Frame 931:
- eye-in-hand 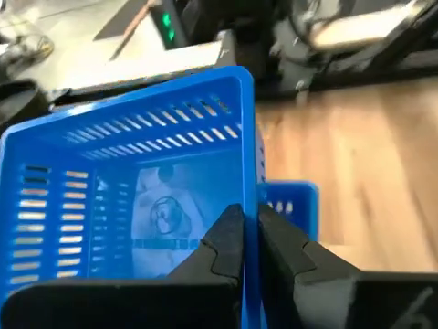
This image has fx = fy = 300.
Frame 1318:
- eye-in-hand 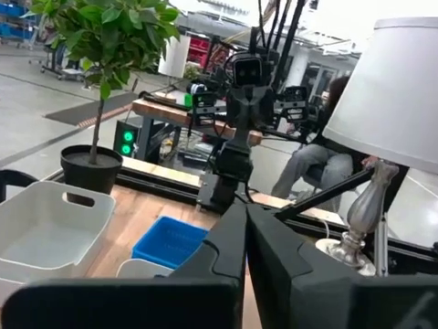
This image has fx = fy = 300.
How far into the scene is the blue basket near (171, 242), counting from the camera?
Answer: about 20.3 inches
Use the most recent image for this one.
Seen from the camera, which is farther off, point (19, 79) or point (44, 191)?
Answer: point (19, 79)
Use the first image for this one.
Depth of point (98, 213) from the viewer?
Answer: about 7.5 inches
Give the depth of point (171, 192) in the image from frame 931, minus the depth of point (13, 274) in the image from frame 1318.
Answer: -6.1 inches
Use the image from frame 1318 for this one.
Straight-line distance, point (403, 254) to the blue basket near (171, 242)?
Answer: about 23.2 inches
